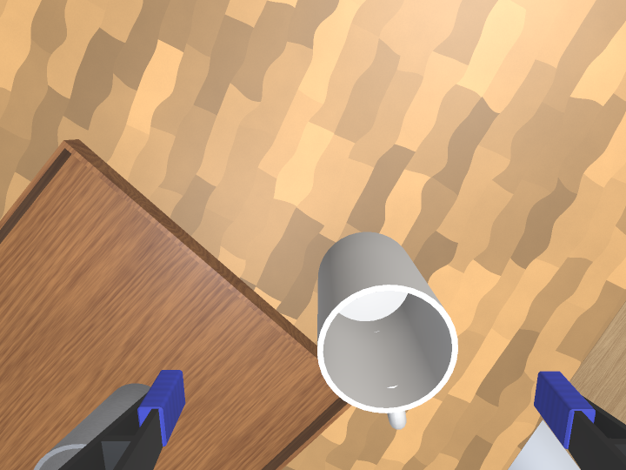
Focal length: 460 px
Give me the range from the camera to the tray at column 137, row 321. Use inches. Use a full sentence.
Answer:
The z-distance from the camera to the tray at column 137, row 321 is 13.7 inches.
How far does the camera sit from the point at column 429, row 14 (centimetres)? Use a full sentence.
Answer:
Relative to the camera, the point at column 429, row 14 sits at a depth of 29.7 centimetres.
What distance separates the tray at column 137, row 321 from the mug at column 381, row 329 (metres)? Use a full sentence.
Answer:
The mug at column 381, row 329 lies at a distance from the tray at column 137, row 321 of about 0.182 metres.
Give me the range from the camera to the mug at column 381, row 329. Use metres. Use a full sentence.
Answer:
Seen from the camera, the mug at column 381, row 329 lies at a depth of 0.327 metres.
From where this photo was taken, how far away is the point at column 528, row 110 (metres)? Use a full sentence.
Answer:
In this image, the depth of the point at column 528, row 110 is roughly 0.311 metres.
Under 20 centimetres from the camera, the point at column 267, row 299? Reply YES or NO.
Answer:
NO
